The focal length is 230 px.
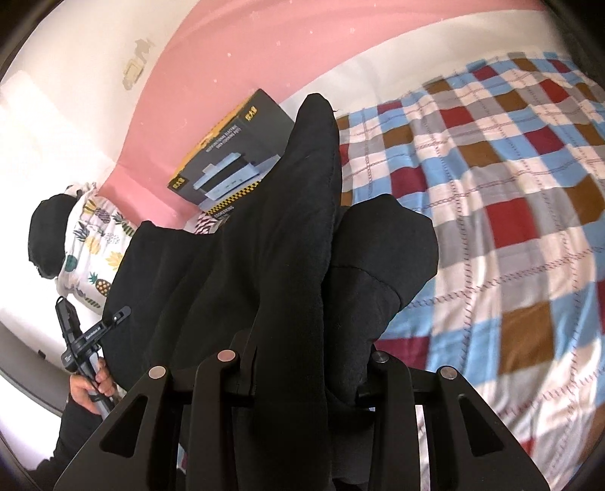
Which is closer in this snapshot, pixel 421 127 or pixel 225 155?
pixel 421 127

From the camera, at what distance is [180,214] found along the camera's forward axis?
1.25 m

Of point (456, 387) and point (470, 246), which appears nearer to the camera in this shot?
point (456, 387)

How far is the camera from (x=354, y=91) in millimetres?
523

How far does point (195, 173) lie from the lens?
615 mm

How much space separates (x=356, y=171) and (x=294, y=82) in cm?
35.5

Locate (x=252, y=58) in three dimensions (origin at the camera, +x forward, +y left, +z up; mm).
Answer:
(481, 141, 560)

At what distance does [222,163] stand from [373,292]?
59.9 cm

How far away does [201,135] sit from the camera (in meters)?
0.75

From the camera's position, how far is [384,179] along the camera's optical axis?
399 mm

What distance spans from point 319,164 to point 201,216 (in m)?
0.90

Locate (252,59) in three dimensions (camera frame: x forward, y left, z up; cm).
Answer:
(48.2, 14.0, 55.9)

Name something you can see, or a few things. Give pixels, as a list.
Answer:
- checked bedspread [511,212]

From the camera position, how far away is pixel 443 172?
12.51 inches

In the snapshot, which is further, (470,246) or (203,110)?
(203,110)

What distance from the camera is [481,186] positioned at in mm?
257

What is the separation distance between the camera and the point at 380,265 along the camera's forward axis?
100 millimetres

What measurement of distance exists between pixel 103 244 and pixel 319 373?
94.6cm
